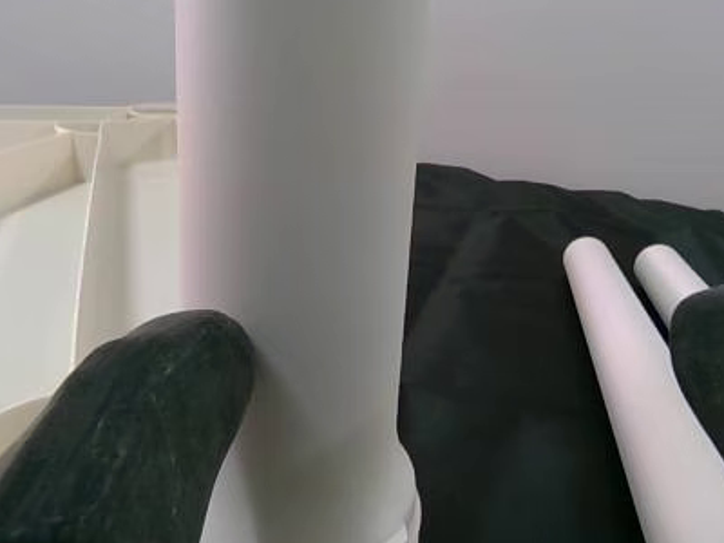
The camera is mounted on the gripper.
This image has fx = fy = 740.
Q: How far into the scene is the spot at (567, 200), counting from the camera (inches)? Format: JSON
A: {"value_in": 19.8}
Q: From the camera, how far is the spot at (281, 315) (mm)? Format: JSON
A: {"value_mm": 100}
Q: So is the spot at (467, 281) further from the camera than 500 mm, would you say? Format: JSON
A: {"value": false}
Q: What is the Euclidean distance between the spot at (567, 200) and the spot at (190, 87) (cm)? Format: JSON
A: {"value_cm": 44.0}
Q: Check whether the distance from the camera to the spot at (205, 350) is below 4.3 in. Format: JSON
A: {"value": true}
